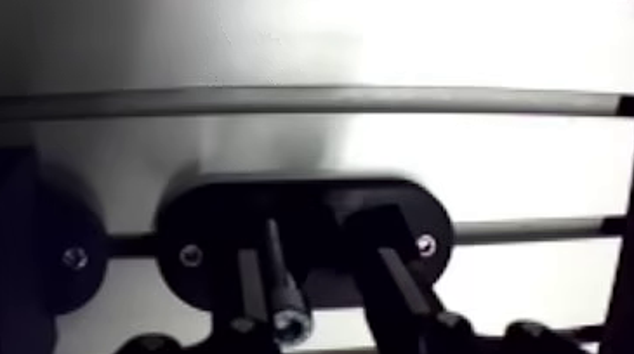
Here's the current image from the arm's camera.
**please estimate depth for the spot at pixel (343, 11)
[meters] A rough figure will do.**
0.22 m.

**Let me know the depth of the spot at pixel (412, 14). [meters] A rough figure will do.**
0.22 m.

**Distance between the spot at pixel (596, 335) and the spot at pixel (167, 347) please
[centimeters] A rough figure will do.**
22 cm.

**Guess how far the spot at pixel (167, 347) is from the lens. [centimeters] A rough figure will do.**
12 cm.

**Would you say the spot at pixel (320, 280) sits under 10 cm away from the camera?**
No.

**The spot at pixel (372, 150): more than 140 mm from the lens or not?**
Yes.

